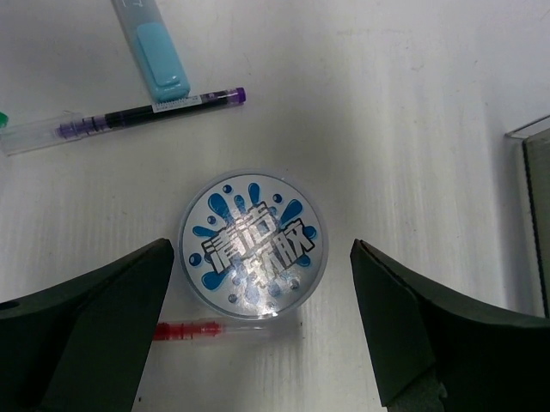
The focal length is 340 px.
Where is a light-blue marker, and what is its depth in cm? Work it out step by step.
Location: (140, 17)
Edge pixels: (134, 55), (171, 39)
Size in pixels = sqrt((171 - 134)^2 + (55 - 39)^2) = 40 px
Real size: about 2.5 cm
Depth = focal length * real size / size in pixels = 340 * 2.5 / 40 = 21.2 cm
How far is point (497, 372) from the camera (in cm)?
5.7
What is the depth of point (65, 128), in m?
0.188
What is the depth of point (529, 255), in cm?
24.8
